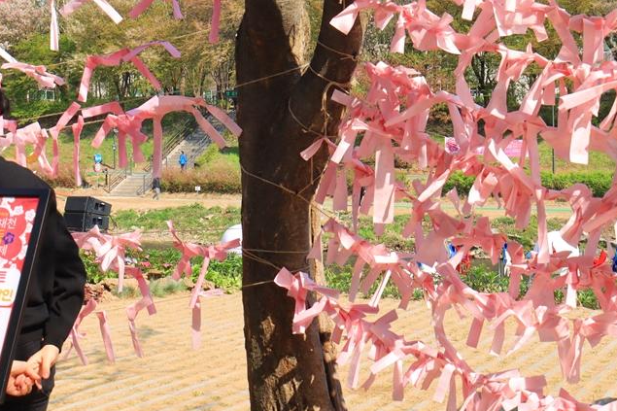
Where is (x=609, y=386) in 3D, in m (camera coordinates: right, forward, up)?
(2.21, 7.04, -1.32)

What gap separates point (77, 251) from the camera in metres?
2.96

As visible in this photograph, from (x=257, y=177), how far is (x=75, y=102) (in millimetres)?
658

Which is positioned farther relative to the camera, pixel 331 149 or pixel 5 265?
pixel 331 149

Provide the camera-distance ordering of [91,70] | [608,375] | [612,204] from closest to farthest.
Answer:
[612,204]
[91,70]
[608,375]

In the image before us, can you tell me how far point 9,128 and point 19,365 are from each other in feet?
4.50

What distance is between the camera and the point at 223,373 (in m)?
7.48

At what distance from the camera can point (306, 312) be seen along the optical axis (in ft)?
8.97

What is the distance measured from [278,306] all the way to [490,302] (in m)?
0.84

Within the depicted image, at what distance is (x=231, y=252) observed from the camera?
3.53 m

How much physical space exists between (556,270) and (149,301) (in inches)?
57.6

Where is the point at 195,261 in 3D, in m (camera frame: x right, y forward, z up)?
(-1.28, 11.29, -0.64)

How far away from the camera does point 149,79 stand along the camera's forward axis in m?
3.25

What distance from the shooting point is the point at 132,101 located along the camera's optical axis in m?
28.8

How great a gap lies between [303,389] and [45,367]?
2.77 feet

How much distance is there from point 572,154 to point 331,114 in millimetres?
850

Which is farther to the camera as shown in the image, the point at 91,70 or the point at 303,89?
the point at 91,70

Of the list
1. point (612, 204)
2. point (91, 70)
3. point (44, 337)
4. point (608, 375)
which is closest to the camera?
point (612, 204)

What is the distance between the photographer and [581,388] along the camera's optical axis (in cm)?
703

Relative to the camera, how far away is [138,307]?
3.41m

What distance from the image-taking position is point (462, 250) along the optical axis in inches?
115

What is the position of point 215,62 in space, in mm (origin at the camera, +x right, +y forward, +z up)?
(-2099, 22436, 3234)
